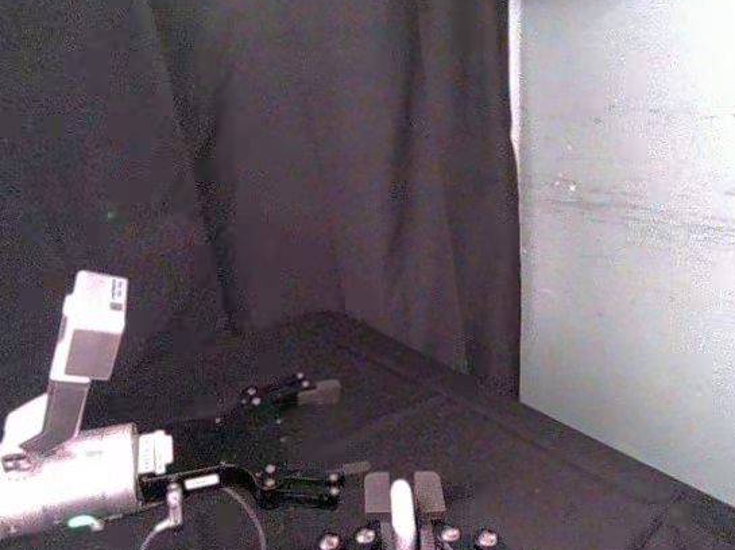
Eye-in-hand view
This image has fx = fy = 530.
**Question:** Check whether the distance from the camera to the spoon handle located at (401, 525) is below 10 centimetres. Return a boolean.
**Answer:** False

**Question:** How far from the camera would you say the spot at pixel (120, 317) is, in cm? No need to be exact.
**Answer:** 26 centimetres.

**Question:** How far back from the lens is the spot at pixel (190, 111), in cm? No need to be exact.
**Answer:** 70 centimetres.

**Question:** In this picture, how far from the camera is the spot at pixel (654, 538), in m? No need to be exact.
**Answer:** 0.40 metres.

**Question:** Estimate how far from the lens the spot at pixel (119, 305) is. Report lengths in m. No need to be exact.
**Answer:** 0.26 metres.

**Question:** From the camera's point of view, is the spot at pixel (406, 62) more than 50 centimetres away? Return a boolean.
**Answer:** True

